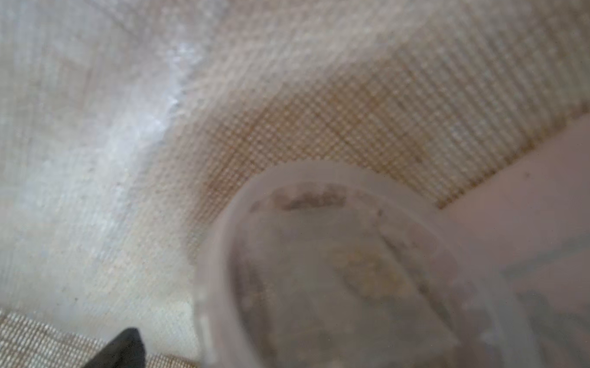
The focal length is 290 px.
Query: How far is pixel x=103, y=355 from where the picture was taken (centimeters)? Number only.
Result: 7.6
Query: How far is pixel x=407, y=352 from where the picture was taken (centimeters)? Number only.
Result: 9.9
Query: How far is pixel x=70, y=85 from where the picture was taken (centimeters)? Number only.
Result: 6.2
